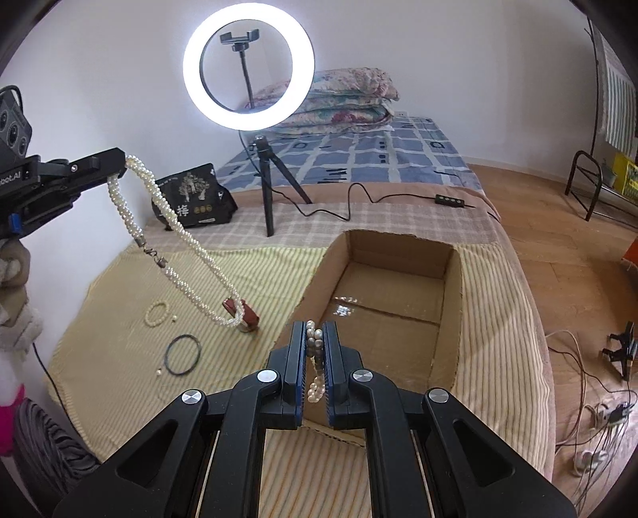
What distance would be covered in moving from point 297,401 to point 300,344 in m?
0.031

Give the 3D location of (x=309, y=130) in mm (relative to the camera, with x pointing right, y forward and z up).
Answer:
(-23, 1066, 655)

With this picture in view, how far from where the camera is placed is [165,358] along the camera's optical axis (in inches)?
12.31

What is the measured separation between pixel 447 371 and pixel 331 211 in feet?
1.295

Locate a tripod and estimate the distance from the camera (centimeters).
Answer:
[265,191], 47.7 centimeters

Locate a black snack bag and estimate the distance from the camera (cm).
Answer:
(195, 199), 54.1 cm

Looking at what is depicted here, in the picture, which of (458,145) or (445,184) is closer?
(445,184)

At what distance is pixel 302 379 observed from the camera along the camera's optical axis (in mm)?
77

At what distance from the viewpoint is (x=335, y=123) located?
1021mm

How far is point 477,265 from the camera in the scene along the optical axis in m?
0.329

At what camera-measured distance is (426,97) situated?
1.143 metres

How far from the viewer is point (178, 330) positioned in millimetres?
350

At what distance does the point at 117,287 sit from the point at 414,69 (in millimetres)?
1741

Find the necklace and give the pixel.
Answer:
(182, 233)

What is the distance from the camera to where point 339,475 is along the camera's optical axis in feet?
0.586

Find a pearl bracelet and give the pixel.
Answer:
(315, 359)

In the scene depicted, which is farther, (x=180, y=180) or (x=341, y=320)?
(x=180, y=180)

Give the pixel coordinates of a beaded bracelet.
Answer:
(156, 314)

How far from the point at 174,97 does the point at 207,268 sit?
2.439 ft

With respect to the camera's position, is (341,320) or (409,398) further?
(341,320)

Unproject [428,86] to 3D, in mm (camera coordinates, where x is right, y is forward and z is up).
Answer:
(698, 1086, 1095)

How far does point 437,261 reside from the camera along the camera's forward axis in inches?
12.36

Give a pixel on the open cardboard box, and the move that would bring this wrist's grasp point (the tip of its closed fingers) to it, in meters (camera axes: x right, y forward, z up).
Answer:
[451,319], offset (0.155, 0.115, -0.026)
